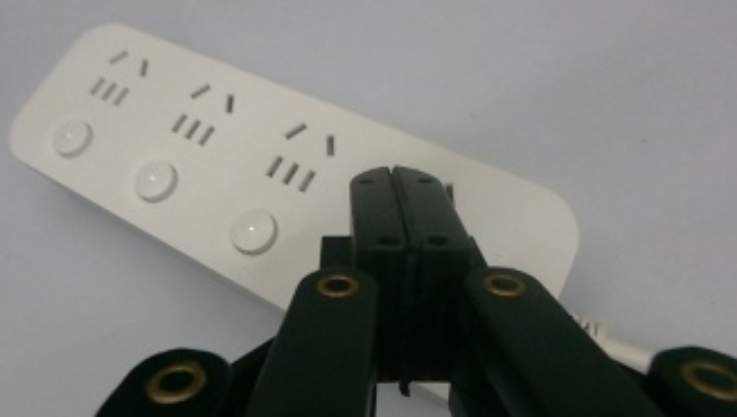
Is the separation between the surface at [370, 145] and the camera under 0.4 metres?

yes

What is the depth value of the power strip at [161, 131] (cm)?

17.2 centimetres

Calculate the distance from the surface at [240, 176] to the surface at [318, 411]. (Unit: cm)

11.9 centimetres

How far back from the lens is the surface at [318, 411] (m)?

0.052 metres

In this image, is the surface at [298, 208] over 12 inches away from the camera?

no

